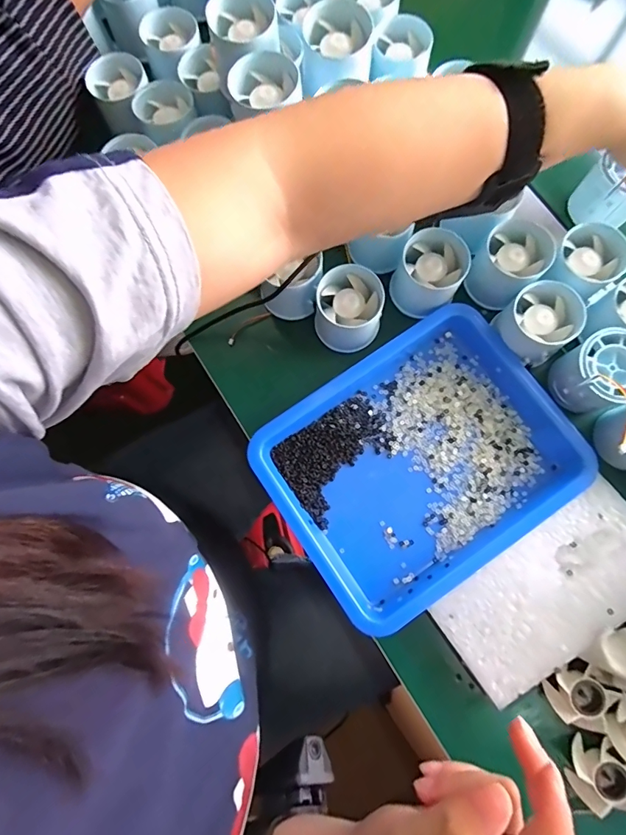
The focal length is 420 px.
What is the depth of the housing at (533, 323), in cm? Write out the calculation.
Endpoints: (507, 347), (576, 292)
True size ≈ 6.9 cm
Size in pixels = √((576 − 507)² + (347 − 292)²) = 88 px
Distance from the camera = focal length × true size / size in pixels = 420 × 6.9 / 88 = 32.9 cm
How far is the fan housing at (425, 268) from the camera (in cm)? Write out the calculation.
Endpoints: (450, 231), (407, 316)
True size ≈ 7.8 cm
Size in pixels = √((450 − 407)² + (316 − 231)²) = 95 px
Distance from the camera = focal length × true size / size in pixels = 420 × 7.8 / 95 = 34.5 cm
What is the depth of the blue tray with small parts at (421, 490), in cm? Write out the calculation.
Endpoints: (307, 555), (537, 381)
True size ≈ 22.5 cm
Size in pixels = √((537 − 307)² + (555 − 381)²) = 288 px
Distance from the camera = focal length × true size / size in pixels = 420 × 22.5 / 288 = 32.8 cm
